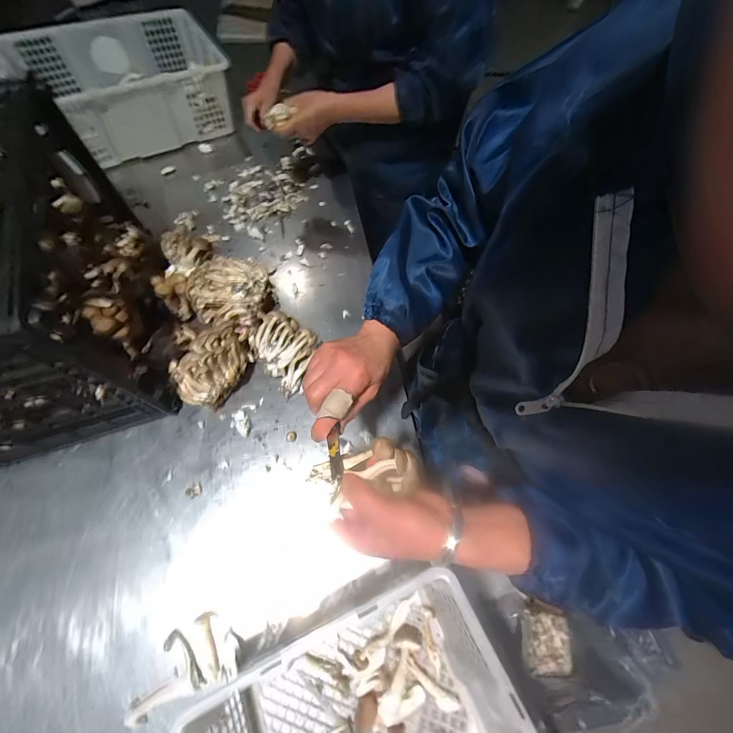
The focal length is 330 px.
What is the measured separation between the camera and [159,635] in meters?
0.520

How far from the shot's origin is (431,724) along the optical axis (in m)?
0.484

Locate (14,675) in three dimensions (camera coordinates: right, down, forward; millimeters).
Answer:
(-531, 466, 500)

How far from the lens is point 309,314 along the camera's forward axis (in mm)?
750

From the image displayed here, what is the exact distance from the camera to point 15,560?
0.554 meters

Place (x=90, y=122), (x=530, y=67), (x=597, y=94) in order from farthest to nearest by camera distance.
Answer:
(x=90, y=122) → (x=530, y=67) → (x=597, y=94)

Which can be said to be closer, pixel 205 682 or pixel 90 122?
pixel 205 682

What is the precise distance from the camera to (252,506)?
604 mm

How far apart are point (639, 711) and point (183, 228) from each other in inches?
58.55

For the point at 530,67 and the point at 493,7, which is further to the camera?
the point at 493,7

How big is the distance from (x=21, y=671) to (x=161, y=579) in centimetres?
21.9

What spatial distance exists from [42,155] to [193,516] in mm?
708

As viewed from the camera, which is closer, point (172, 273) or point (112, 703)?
point (112, 703)

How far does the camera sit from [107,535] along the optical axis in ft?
1.870

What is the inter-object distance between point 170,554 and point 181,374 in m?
0.304

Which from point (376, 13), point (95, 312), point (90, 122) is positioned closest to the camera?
point (95, 312)

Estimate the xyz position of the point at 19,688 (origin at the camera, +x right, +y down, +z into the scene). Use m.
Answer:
(-0.516, 0.479, 0.493)

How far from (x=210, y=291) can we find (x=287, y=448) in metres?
0.337

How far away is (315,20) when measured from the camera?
0.693 m

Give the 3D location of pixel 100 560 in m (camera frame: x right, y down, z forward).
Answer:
(-0.450, 0.327, 0.559)

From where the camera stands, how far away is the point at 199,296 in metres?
0.635

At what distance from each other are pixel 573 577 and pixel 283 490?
475 mm

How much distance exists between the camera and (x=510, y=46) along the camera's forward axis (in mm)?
699
